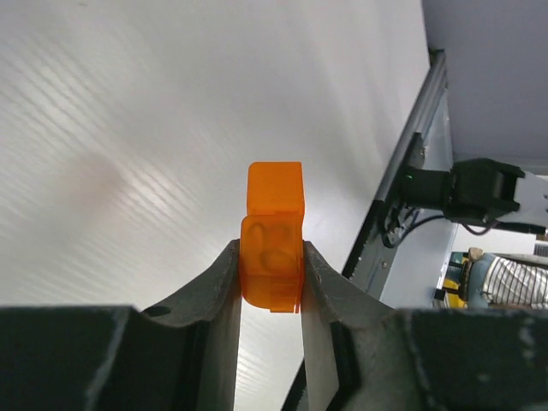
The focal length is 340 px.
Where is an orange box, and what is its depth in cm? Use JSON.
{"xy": [272, 257], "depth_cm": 12.1}
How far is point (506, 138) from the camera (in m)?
0.749
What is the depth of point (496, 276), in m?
2.443
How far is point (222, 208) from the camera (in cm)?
24.6
